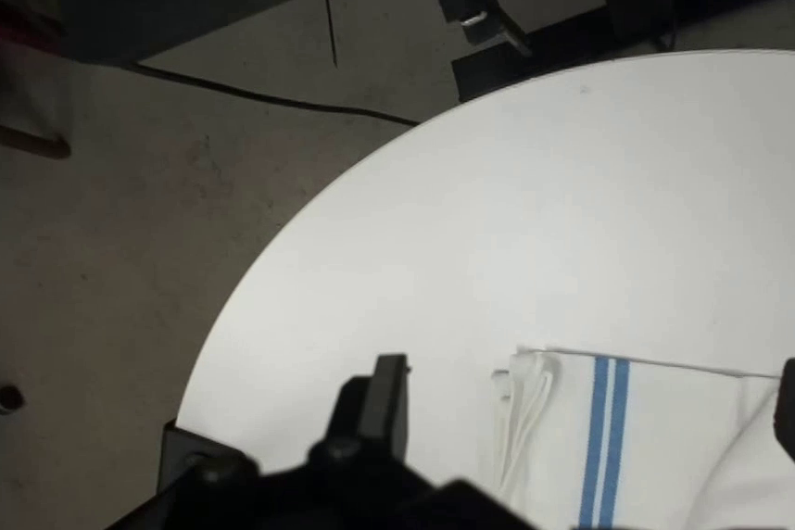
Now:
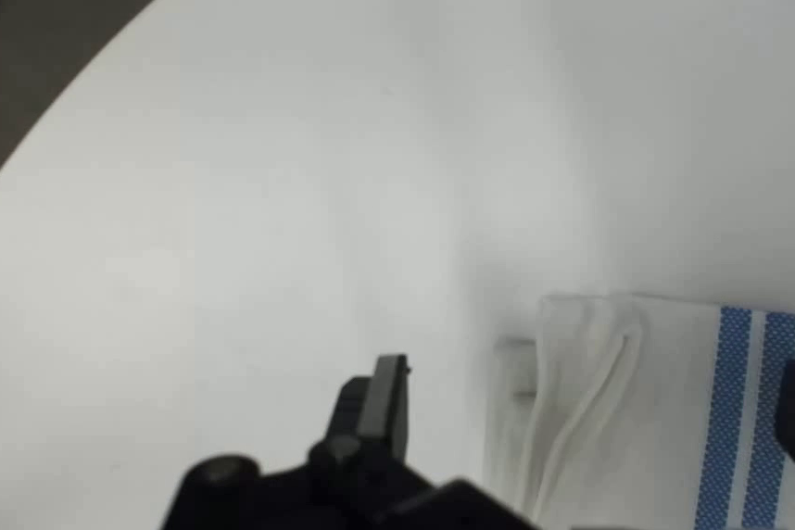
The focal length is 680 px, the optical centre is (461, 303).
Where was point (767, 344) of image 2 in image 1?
[616, 380]
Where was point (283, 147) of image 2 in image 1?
[384, 277]
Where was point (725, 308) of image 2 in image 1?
[597, 358]
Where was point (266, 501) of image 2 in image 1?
on the gripper
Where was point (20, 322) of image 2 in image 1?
[255, 360]
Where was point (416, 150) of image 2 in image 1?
[449, 280]
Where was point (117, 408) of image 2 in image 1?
[308, 402]
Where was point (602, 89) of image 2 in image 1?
[537, 254]
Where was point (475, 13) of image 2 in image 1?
[474, 215]
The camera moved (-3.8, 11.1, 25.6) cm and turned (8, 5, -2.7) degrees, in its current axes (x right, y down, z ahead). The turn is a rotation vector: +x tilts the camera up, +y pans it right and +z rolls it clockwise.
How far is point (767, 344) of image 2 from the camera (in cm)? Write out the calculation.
Match in image 1: (616, 380)
Lens distortion: small
With the camera's turn undone = (616, 380) rotated by (-8, -5, 2.7) degrees = (552, 482)
Shift in x = 552 − 767 = -215 px
Pixels from centre = 552 − 461 = 91 px
Depth = (focal length × move right − pixels from centre × move ahead) / shift = (680 × (-3.8) − 91 × 25.6) / (-215) = (-2584 − 2329.6) / (-215) = -4913.6 / (-215) = 22.9 cm
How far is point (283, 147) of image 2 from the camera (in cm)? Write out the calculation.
Match in image 1: (384, 277)
Lens distortion: small
With the camera's turn undone = (384, 277) rotated by (-8, -5, 2.7) degrees = (322, 367)
Shift in y = 367 − 147 = 220 px
Pixels from centre = 367 − 303 = 64 px
Depth = (focal length × move down − pixels from centre × move ahead) / shift = (680 × 11.1 − 64 × 25.6) / 220 = (7548 − 1638.4) / 220 = 5909.6 / 220 = 26.9 cm
